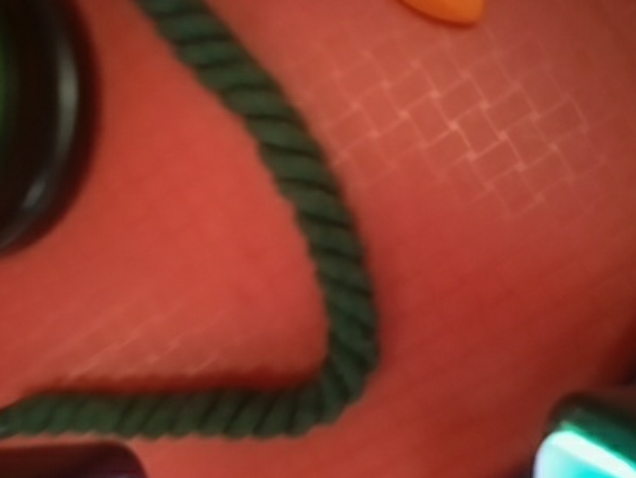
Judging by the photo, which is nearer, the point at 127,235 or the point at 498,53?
the point at 498,53

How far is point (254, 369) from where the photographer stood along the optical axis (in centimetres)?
13.8

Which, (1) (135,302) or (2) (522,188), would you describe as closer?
(2) (522,188)

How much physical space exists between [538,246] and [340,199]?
0.159 ft

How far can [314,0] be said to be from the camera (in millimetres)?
126

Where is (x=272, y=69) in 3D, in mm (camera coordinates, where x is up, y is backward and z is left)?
(41, -129, 11)

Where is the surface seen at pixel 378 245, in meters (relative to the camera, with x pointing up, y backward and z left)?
(-0.001, -0.128, -0.015)

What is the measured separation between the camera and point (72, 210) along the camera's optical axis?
0.14 meters

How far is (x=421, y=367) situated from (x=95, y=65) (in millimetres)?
113

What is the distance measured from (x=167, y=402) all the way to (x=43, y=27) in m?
0.10

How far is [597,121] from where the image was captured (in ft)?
0.38

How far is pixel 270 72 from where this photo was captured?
12.9cm

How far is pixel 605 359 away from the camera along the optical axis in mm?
121

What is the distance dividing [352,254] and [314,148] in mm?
25

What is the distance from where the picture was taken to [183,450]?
0.15 metres

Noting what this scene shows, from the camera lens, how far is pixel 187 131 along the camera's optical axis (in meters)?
0.14

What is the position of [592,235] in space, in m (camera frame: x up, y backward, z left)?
(0.001, -0.119, -0.064)

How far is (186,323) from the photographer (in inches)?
5.52

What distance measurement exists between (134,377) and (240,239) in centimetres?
5.1

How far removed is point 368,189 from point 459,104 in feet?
0.09
